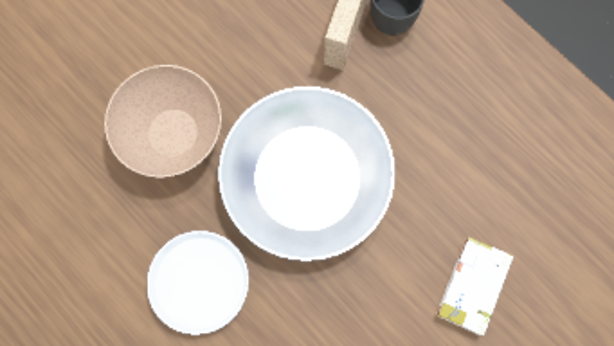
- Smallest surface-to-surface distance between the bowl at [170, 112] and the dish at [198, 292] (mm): 57
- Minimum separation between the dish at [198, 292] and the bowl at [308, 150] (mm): 20
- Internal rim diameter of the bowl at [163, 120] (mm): 105
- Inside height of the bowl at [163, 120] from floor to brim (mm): 52
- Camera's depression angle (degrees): 80
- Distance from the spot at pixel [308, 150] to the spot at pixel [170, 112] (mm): 144
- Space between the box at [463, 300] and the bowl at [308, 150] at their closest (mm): 85
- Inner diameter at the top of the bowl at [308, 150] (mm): 160
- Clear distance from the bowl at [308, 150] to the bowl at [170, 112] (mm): 8
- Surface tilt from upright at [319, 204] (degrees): 90
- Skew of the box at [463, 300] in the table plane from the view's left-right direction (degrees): 66
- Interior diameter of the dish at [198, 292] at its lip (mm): 91
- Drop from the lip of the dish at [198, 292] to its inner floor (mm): 15
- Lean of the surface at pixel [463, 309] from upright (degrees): 90
